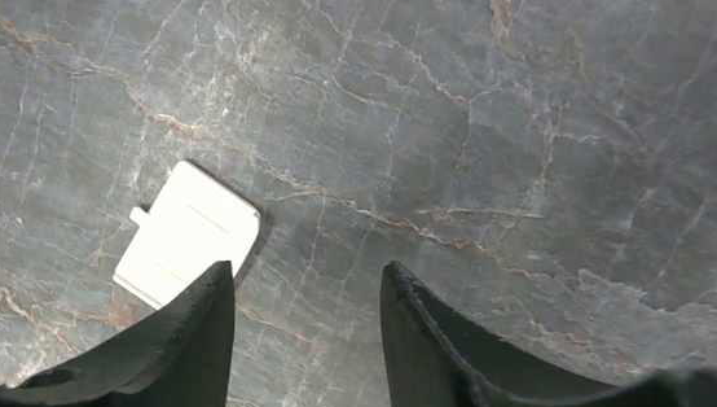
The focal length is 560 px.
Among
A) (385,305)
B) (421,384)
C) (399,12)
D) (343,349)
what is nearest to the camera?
(421,384)

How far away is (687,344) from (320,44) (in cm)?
14.1

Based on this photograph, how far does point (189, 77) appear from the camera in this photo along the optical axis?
0.559 ft

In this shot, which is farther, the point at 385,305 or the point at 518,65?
the point at 518,65

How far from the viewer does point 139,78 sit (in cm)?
17.2

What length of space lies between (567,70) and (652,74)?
2.3 centimetres

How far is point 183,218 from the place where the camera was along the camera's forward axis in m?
0.178

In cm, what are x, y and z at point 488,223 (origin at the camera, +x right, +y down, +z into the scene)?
(3.9, 0.6, 17.2)

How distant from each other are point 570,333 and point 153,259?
13.5cm

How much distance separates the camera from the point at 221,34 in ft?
0.548

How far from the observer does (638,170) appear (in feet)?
0.544

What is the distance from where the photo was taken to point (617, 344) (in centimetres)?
17.6

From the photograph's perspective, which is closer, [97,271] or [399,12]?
[399,12]

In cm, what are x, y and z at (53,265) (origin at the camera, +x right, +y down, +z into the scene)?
(-10.7, 2.1, 18.7)

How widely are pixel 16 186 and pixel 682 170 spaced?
0.209 m

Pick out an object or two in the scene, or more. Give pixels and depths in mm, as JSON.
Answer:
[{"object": "small white battery cover", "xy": [187, 233], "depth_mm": 179}]

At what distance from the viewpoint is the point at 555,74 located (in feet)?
0.533

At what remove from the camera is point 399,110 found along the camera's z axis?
0.168 meters
